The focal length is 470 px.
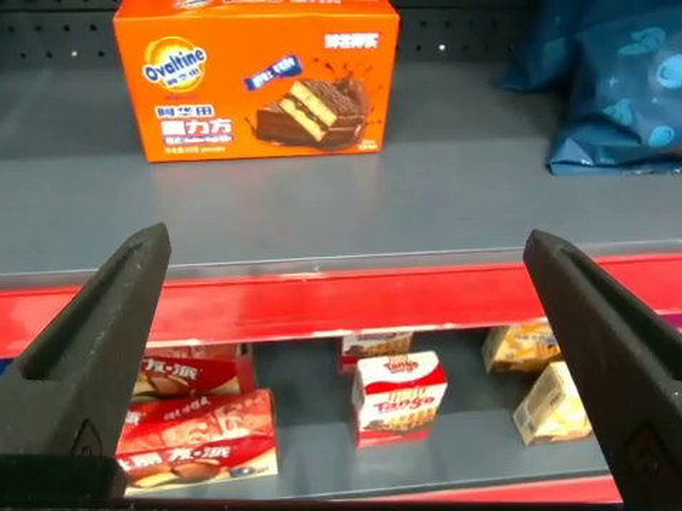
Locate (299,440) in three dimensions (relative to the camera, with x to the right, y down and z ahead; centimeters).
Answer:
(-5.5, 24.3, 61.7)

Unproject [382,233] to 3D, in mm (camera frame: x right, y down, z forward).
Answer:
(27, -15, 301)

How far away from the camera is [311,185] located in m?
0.338

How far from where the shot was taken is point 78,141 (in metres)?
0.362

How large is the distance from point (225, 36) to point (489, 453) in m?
0.589

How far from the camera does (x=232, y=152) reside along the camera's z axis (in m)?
0.352

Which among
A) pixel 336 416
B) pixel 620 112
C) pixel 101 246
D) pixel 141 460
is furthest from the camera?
pixel 336 416

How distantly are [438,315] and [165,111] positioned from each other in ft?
0.755

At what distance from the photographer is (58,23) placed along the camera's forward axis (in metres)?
0.428

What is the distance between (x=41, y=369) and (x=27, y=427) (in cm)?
1.4

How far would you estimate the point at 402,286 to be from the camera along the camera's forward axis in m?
0.288

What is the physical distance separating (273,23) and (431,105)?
19.3cm

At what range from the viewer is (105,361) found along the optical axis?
8.5cm

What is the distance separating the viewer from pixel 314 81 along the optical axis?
327 millimetres

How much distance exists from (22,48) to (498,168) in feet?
1.486

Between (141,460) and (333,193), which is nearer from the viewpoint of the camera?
(333,193)

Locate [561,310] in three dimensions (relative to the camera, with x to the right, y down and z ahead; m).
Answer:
(0.051, 0.012, 0.110)

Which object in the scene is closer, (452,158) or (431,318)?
(431,318)

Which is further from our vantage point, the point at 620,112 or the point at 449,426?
the point at 449,426

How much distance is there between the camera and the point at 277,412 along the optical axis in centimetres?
63.9

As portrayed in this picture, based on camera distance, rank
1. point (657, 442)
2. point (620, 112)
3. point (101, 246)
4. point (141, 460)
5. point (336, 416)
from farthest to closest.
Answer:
point (336, 416) > point (141, 460) > point (620, 112) > point (101, 246) > point (657, 442)

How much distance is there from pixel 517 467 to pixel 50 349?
0.662 m

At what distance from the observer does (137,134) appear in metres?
0.373
